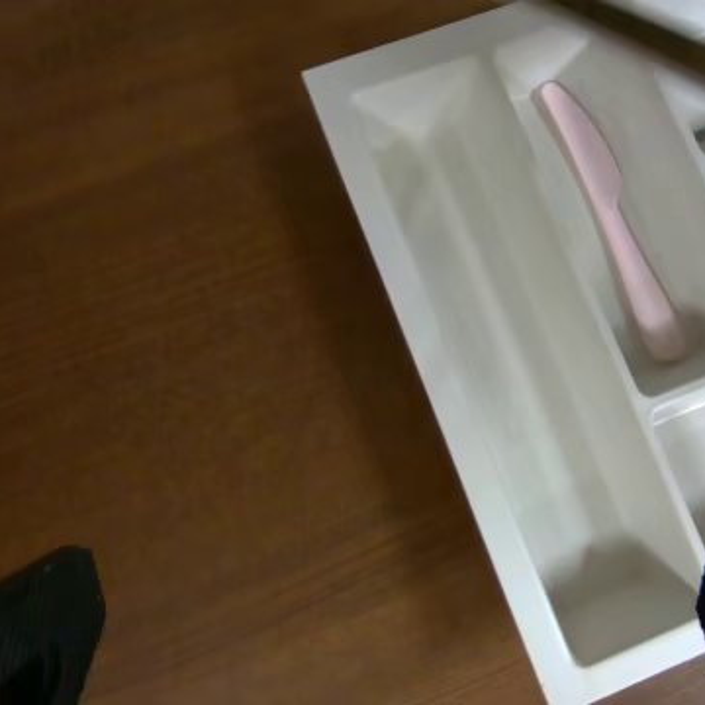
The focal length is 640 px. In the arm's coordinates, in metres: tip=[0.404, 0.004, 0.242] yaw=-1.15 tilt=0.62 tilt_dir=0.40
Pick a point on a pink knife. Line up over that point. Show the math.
Pink knife: pixel (653, 314)
Where the gripper would land: (396, 494)
Error right in the image ≈ 0.143 m
Error up in the image ≈ 0.100 m
Image right, in the arm's axes = (cos(yaw), sin(yaw)) = (cos(-1.15), sin(-1.15)) = (0.408, -0.913)
Image up, in the arm's axes = (-sin(yaw), cos(yaw)) = (0.913, 0.408)
Move = error right · image right + error up · image up = 0.143 · (0.408, -0.913) + 0.100 · (0.913, 0.408) = (0.150, -0.090) m
Target = tip + move = (0.404, 0.004) + (0.150, -0.090) = (0.554, -0.086) m
Length of the move = √(0.150² + (-0.090)²) = 0.175 m
Lined up to begin with (within 0.02 m)? 0.175 ≥ 0.02, so no
